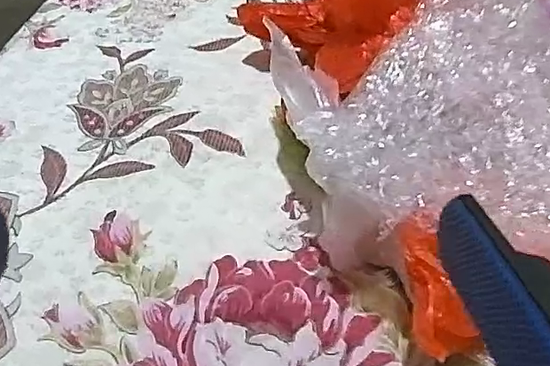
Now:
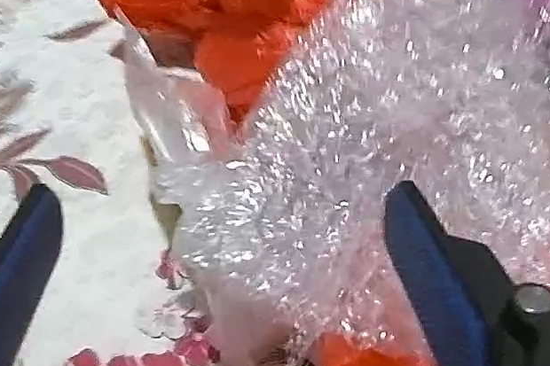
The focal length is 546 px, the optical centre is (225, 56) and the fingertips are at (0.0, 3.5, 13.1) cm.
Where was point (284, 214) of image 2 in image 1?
[383, 136]
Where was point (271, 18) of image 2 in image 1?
[372, 32]
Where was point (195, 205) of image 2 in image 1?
[323, 133]
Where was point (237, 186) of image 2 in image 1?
[353, 118]
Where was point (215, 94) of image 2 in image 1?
[331, 82]
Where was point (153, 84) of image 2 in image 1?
[293, 65]
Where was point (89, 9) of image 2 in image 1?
[223, 29]
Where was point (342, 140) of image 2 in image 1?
[421, 99]
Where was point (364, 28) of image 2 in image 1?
[438, 33]
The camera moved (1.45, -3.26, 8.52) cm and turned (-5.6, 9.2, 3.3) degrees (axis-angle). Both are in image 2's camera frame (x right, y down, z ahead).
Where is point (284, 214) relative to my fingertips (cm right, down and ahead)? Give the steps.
Match in image 1: (383, 136)
Lens distortion: small
With the camera's turn undone = (383, 136) rotated by (5.6, -9.2, -3.3) degrees = (293, 74)
Parallax in y = 74 - 214 = -140 px
Pixels from centre = 74 - 56 = 18 px
Depth = (focal length × move down - pixels from centre × move ahead) / parallax = (546 × (-3.26) - 18 × 8.52) / (-140) = (-1779.96 - 153.36) / (-140) = -1933.32 / (-140) = 13.8 cm
Right of the camera = (x - centre x) × depth / focal length = (284 - 225) × 13.8 / 546 = 1.5 cm
Down from the camera = (y - centre y) × depth / focal length = (214 - 56) × 13.8 / 546 = 4.0 cm
Offset = (right, down, depth) - fingertips = (1.5, 4.0, 13.8) - (0.0, 3.5, 13.1) = (1.5, 0.5, 0.7) cm
Is that point where the fingertips would close? maybe
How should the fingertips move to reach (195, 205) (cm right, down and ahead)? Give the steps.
Match in image 1: (323, 133)
Lens distortion: small
With the camera's turn undone = (323, 133) rotated by (5.6, -9.2, -3.3) degrees = (236, 75)
Parallax in y = 75 - 205 = -130 px
Pixels from centre = 75 - 56 = 19 px
Depth = (focal length × move down - pixels from centre × move ahead) / parallax = (546 × (-3.26) - 19 × 8.52) / (-130) = (-1779.96 - 161.88) / (-130) = -1941.84 / (-130) = 14.9 cm
Right of the camera = (x - centre x) × depth / focal length = (195 - 225) × 14.9 / 546 = -0.8 cm
Down from the camera = (y - centre y) × depth / focal length = (205 - 56) × 14.9 / 546 = 4.1 cm
Offset = (right, down, depth) - fingertips = (-0.8, 4.1, 14.9) - (0.0, 3.5, 13.1) = (-0.8, 0.6, 1.8) cm
Is that point where the fingertips would close? no
